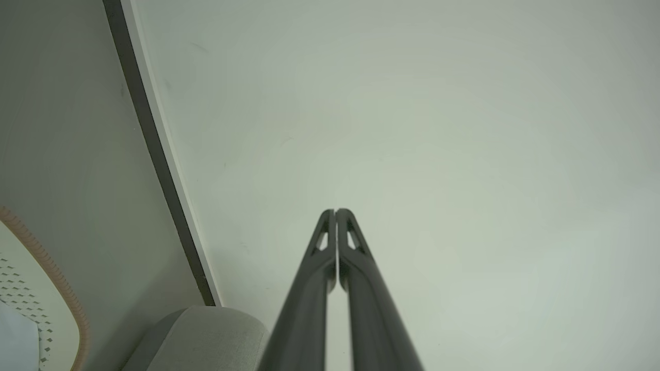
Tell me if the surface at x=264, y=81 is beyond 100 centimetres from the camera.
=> No.
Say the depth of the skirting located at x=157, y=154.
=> Close to 65.8 centimetres.
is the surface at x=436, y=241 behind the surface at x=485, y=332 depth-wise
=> No.
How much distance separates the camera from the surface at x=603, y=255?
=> The camera is 77.1 centimetres from the surface at x=603, y=255.
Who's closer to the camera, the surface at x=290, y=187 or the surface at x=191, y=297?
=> The surface at x=290, y=187.
